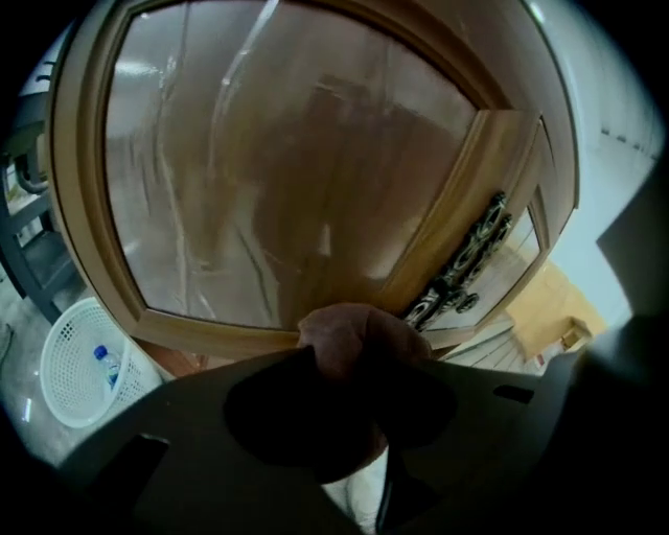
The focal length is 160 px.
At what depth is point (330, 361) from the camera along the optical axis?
0.080 meters

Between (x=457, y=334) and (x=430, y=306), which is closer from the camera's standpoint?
(x=430, y=306)

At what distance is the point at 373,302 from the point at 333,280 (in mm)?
35

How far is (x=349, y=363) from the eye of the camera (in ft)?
0.265

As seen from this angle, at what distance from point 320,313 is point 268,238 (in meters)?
0.058

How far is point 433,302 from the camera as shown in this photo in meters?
0.106

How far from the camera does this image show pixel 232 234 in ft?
0.202

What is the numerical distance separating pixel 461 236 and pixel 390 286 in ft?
0.179

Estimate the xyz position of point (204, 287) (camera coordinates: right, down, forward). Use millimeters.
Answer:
(-75, 11, 76)

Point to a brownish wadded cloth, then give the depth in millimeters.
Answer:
(355, 328), 92 millimeters

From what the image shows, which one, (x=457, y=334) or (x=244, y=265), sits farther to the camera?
(x=457, y=334)

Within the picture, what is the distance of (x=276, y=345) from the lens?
11.8 centimetres

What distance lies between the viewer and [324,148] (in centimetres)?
4.9

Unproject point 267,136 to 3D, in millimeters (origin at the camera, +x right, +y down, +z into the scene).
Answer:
(-23, -46, 42)

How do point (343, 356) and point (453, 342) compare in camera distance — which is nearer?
point (343, 356)

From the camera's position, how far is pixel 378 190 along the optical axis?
61mm

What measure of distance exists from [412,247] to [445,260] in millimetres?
30

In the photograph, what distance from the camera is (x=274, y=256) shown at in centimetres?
7.3

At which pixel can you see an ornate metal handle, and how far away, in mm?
[464,261], 86 mm
